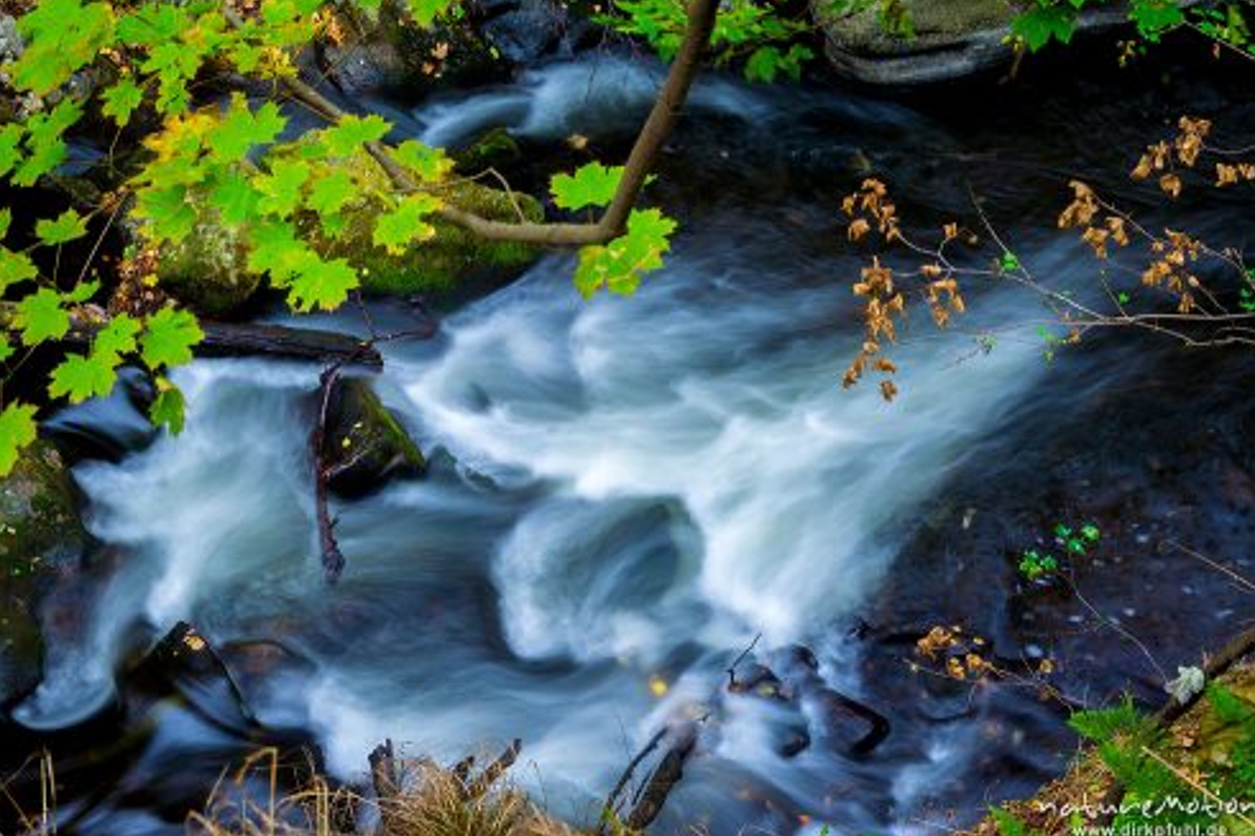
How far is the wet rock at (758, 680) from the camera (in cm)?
537.9
